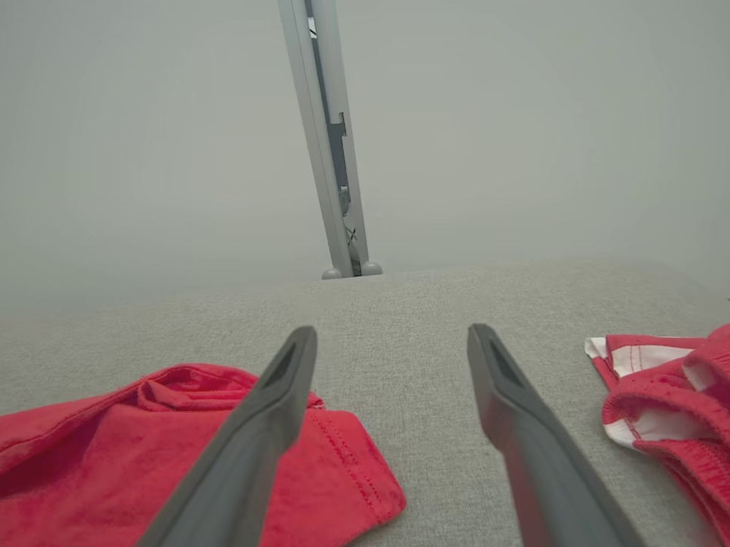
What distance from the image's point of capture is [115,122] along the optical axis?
622mm

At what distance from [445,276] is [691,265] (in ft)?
2.136

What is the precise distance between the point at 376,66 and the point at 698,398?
1.908 feet

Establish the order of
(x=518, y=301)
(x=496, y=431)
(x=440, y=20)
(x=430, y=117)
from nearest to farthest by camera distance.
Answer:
1. (x=496, y=431)
2. (x=518, y=301)
3. (x=440, y=20)
4. (x=430, y=117)

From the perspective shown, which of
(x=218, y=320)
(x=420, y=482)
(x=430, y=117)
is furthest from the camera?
(x=430, y=117)

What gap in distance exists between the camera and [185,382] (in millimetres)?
206

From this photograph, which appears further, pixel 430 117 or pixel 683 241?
pixel 683 241

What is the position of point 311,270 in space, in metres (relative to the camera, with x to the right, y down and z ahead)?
(-0.105, -0.004, 0.746)

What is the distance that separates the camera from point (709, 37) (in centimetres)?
54.2

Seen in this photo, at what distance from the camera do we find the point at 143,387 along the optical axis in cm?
19.1

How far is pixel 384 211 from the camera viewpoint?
697mm

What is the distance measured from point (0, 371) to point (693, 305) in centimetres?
61.2

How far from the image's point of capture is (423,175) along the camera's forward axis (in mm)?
662

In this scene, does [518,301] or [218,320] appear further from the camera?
[218,320]

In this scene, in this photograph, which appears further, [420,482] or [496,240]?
[496,240]

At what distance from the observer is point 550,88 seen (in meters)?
0.587

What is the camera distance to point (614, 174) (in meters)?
0.643

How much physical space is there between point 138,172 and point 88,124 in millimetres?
94

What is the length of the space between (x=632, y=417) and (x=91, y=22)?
0.781 meters

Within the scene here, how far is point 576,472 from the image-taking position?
60 millimetres

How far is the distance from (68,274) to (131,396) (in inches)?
27.88

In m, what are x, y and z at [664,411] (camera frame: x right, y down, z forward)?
(0.159, 0.073, 0.183)

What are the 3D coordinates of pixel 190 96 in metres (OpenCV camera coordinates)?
(-0.266, -0.269, 0.607)
